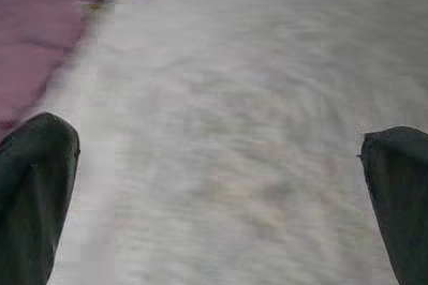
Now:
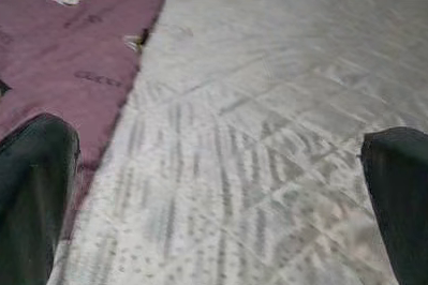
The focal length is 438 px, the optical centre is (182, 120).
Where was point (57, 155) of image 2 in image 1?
on the gripper
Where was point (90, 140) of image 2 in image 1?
[14, 101]
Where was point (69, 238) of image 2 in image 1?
out of view
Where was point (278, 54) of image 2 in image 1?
[235, 15]
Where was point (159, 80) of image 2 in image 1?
[105, 44]
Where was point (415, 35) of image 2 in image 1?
out of view
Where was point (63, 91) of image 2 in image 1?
[5, 56]
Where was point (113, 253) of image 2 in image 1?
hidden
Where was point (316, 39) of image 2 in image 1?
out of view
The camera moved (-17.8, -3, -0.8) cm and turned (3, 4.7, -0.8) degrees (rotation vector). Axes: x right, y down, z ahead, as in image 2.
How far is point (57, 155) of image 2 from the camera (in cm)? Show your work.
In image 1: it moves with the camera, so can't triangulate
Estimated depth ≈ 8.6 cm
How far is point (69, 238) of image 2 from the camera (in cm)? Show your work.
In image 1: out of view, so can't triangulate
Estimated depth ≈ 55.5 cm
